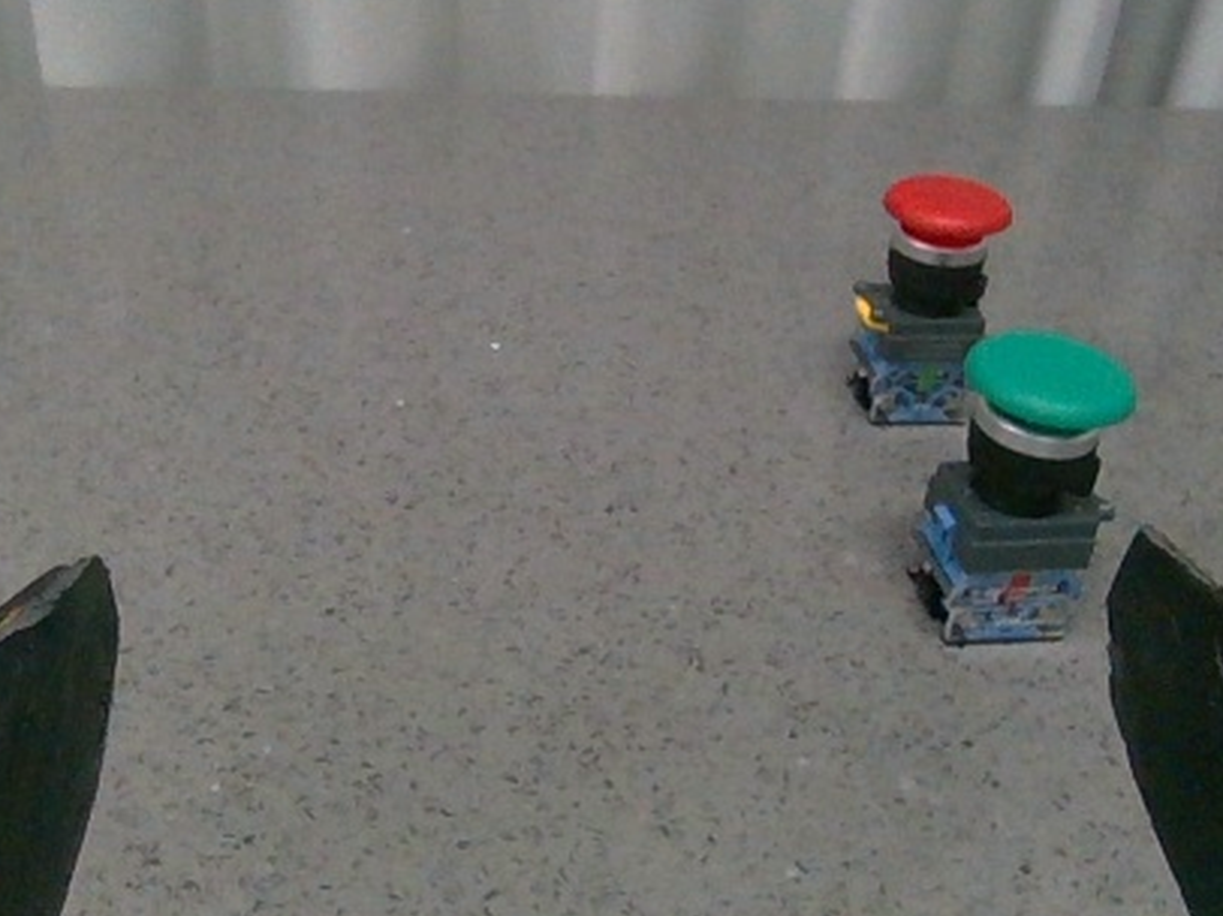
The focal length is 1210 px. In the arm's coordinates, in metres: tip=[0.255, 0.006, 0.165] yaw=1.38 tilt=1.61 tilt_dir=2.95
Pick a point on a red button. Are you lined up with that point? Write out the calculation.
Red button: pixel (953, 212)
Going straight down, the gripper lands: below the image
Error right in the image: about 0.133 m
Error up in the image: about 0.255 m
Image right, in the arm's axes = (cos(yaw), sin(yaw)) = (cos(1.38), sin(1.38)) = (0.190, 0.982)
Image up, in the arm's axes = (-sin(yaw), cos(yaw)) = (-0.982, 0.190)
Move = error right * image right + error up * image up = 0.133 * (0.190, 0.982) + 0.255 * (-0.982, 0.190) = (-0.225, 0.179) m
New position = tip + move = (0.255, 0.006) + (-0.225, 0.179) = (0.030, 0.185) m
Distance to move = sqrt((-0.225)^2 + 0.179^2) = 0.288 m
Lined up (within 0.02 m)? 0.288 >= 0.02, so no
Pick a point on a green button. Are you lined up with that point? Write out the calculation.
Green button: pixel (1055, 384)
Going straight down, the gripper lands: below the image
Error right in the image: about 0.123 m
Error up in the image: about 0.157 m
Image right, in the arm's axes = (cos(yaw), sin(yaw)) = (cos(1.38), sin(1.38)) = (0.190, 0.982)
Image up, in the arm's axes = (-sin(yaw), cos(yaw)) = (-0.982, 0.190)
Move = error right * image right + error up * image up = 0.123 * (0.190, 0.982) + 0.157 * (-0.982, 0.190) = (-0.131, 0.151) m
New position = tip + move = (0.255, 0.006) + (-0.131, 0.151) = (0.124, 0.157) m
Distance to move = sqrt((-0.131)^2 + 0.151^2) = 0.200 m
Lined up (within 0.02 m)? 0.200 >= 0.02, so no
